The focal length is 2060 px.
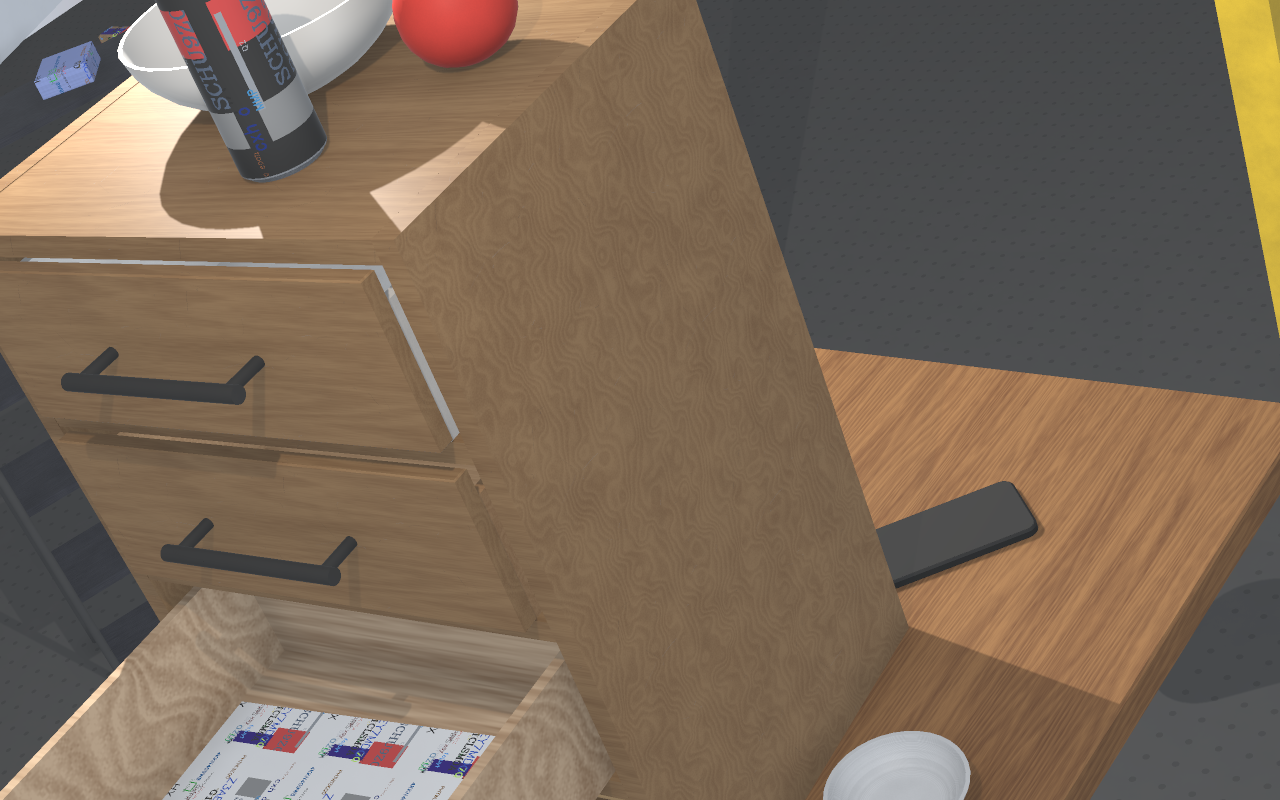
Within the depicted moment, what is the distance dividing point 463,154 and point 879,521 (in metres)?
0.638

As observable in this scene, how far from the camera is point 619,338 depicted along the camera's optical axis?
1.194 metres

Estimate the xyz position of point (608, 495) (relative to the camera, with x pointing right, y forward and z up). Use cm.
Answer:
(-1.8, 119.3, -5.5)

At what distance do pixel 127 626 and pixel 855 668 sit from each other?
6.924 ft

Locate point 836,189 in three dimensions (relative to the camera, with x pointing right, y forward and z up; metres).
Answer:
(0.358, 3.751, 0.383)

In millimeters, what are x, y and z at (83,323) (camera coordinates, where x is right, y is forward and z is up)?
(-326, 1206, 45)

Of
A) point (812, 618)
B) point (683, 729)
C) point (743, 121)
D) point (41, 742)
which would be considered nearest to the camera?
point (683, 729)

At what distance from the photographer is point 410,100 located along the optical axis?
1.178 m

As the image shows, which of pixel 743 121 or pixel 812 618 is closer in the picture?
pixel 812 618

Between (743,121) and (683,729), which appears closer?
(683,729)

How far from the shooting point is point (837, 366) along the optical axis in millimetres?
1817

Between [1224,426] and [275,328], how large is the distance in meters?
0.794

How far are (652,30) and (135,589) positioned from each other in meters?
2.425

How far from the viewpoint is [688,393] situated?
1254 millimetres

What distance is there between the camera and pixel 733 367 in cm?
129.4

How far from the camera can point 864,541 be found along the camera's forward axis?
144.3cm

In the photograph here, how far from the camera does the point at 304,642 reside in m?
1.449

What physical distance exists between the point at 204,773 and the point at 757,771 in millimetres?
371

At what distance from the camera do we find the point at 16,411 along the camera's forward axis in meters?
4.110

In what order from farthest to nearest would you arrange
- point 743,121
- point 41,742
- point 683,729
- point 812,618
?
1. point 743,121
2. point 41,742
3. point 812,618
4. point 683,729

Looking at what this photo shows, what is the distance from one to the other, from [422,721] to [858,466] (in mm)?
488

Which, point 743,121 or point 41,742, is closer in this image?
point 41,742

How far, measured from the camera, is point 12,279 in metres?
1.216
